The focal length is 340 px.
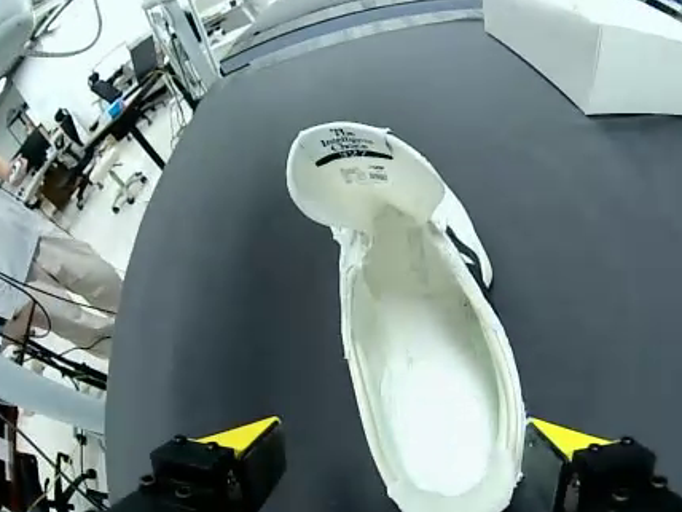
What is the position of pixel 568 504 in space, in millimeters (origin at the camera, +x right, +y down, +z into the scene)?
(54, 61, 51)

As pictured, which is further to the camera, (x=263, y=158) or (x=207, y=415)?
(x=263, y=158)

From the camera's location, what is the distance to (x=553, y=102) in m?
0.353

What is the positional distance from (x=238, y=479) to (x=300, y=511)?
0.176 meters

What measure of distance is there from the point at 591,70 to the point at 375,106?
295 millimetres

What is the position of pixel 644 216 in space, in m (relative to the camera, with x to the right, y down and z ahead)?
(0.287, -0.053, 0.225)

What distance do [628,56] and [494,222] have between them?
0.296 metres

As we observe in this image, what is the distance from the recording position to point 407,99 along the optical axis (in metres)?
0.432

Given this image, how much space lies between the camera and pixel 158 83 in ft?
13.048

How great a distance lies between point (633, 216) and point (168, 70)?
235.7 cm

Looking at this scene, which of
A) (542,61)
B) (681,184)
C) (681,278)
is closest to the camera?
(681,278)

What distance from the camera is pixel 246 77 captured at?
0.734 metres

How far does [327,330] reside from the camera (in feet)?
0.874

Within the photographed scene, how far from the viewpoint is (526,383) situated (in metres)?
0.191

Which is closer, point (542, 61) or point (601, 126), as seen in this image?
point (601, 126)

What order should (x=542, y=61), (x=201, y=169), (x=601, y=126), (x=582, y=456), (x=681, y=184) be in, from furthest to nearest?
(x=201, y=169) → (x=542, y=61) → (x=601, y=126) → (x=681, y=184) → (x=582, y=456)

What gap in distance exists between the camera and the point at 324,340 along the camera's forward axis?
0.861 ft

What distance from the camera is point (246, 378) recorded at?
267mm

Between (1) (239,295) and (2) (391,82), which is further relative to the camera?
(2) (391,82)

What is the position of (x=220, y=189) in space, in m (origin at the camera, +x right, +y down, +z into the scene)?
(-0.170, -0.096, 0.444)

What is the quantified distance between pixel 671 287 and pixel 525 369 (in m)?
0.164

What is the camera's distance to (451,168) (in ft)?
1.070
